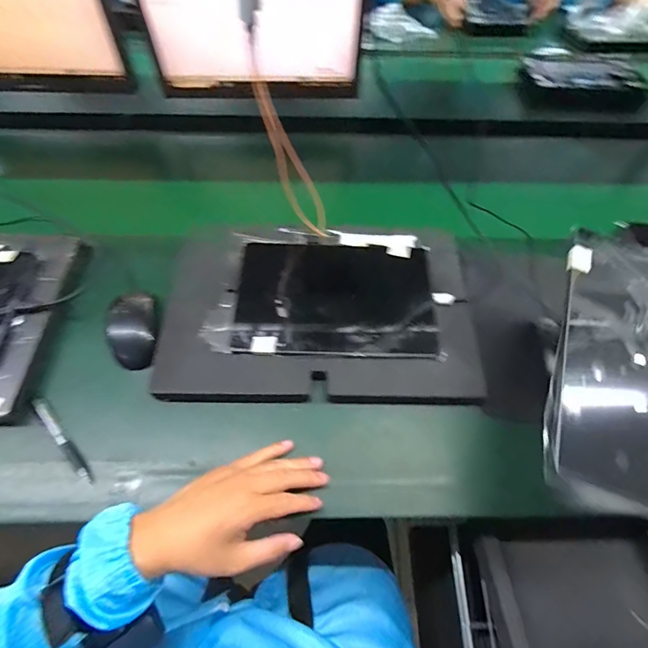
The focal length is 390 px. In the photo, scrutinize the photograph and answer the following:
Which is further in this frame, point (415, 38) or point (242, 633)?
point (415, 38)

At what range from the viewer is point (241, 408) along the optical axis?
448 mm

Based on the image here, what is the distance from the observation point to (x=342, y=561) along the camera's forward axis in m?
0.576

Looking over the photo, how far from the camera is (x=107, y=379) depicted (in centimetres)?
44.9

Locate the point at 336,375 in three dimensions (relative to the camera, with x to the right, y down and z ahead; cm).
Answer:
(1.4, 6.1, 45.7)

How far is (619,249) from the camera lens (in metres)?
0.389

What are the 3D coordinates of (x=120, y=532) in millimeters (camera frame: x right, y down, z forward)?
(-181, 185, 343)

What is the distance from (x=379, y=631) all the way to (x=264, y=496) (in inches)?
12.18

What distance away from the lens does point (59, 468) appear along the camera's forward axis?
0.406 meters

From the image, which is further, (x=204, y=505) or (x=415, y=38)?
(x=415, y=38)

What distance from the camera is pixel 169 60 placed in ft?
2.161

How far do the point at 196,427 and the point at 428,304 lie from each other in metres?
0.317

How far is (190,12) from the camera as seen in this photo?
1.982ft

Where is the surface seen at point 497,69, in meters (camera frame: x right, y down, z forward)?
(0.384, -0.565, 0.858)

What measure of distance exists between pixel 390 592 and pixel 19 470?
502mm

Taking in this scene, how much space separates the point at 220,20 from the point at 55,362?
0.592 meters

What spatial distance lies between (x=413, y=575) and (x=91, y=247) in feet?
2.836

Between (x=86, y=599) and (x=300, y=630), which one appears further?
(x=300, y=630)

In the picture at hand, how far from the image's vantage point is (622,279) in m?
0.373

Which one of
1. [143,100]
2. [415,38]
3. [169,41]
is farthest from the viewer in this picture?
[415,38]

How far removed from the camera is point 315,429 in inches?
18.01

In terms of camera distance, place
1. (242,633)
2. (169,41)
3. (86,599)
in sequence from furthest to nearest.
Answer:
(169,41) > (242,633) > (86,599)

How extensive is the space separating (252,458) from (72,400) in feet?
0.725
